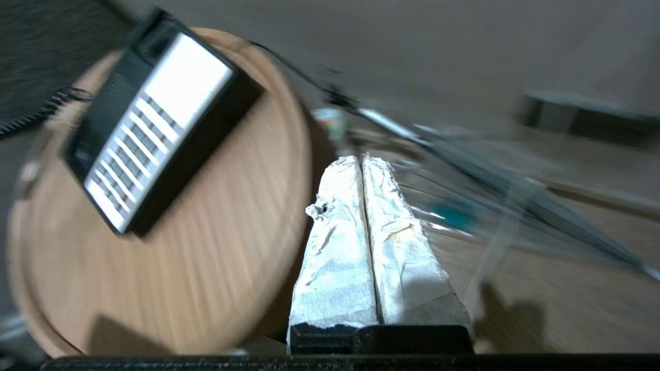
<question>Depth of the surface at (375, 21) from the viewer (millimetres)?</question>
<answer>398 millimetres</answer>
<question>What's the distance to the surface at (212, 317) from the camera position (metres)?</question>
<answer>0.317 metres</answer>
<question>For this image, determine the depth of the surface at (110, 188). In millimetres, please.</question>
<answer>345 millimetres</answer>
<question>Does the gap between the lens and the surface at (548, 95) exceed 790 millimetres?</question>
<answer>No</answer>
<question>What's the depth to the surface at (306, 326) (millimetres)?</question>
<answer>70 millimetres</answer>
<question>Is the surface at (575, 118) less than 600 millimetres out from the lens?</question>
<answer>Yes</answer>
